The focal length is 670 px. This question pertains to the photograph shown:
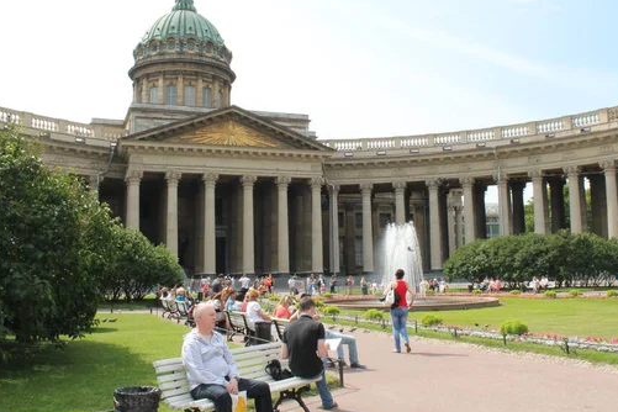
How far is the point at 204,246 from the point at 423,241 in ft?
85.7

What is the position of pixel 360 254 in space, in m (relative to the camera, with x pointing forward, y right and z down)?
(68.67, 5.29, 4.98)

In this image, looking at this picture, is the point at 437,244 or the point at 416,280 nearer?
the point at 416,280

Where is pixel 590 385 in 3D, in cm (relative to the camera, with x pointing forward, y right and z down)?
(1124, 468, 299)

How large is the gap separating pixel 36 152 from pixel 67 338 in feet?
19.0

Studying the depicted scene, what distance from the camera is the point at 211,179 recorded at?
5104cm

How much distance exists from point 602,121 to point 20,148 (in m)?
43.9

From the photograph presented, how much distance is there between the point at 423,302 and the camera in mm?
27834

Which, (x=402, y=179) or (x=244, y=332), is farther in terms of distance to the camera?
(x=402, y=179)

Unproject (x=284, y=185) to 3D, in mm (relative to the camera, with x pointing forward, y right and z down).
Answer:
(52692, -1941, -1601)

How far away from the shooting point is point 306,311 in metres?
10.1

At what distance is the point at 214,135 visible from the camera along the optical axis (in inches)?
2018

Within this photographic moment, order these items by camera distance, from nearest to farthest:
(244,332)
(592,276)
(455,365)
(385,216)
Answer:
(455,365) → (244,332) → (592,276) → (385,216)

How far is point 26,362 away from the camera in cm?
1445

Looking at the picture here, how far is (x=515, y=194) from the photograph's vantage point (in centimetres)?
5955

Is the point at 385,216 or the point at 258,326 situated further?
the point at 385,216

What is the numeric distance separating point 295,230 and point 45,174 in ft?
138

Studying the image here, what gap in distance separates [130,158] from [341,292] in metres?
18.3

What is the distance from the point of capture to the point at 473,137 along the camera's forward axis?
55.3m

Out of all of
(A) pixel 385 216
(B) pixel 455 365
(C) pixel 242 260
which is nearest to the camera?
(B) pixel 455 365

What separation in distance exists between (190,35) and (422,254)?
1262 inches

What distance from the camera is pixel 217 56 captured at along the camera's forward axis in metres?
68.6

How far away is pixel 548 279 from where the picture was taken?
128ft
